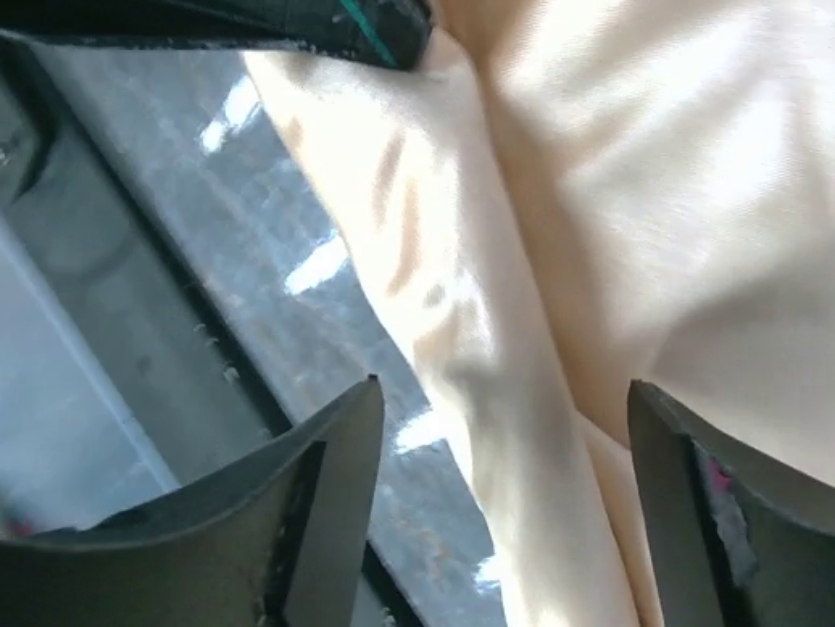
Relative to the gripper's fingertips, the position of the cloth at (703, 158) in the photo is higher.
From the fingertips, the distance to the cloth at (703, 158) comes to 7.1 centimetres.
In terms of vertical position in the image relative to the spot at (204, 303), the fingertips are further down.
